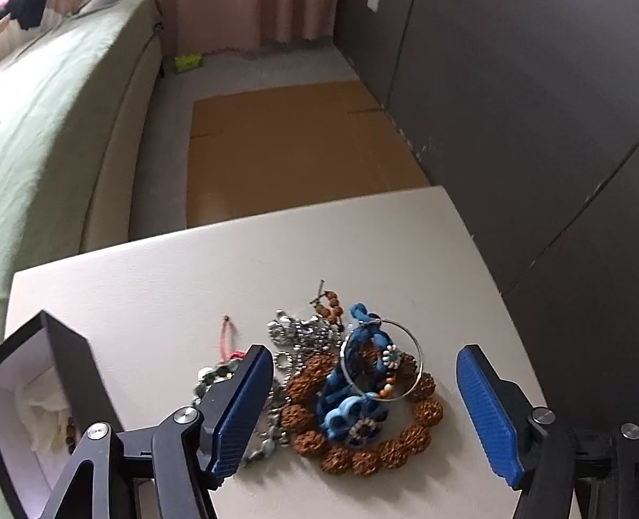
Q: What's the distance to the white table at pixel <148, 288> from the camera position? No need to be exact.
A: 22 centimetres.
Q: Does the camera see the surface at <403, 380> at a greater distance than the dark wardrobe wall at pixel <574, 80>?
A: No.
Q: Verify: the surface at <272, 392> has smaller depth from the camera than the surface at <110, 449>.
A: No.
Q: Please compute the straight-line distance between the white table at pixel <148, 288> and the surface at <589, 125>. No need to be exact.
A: 60 centimetres.
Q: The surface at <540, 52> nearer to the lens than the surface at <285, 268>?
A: No.
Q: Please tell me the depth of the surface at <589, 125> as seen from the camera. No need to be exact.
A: 35 centimetres.
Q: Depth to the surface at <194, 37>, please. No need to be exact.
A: 111 centimetres.
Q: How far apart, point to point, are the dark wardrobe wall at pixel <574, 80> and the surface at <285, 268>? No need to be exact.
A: 52 centimetres.
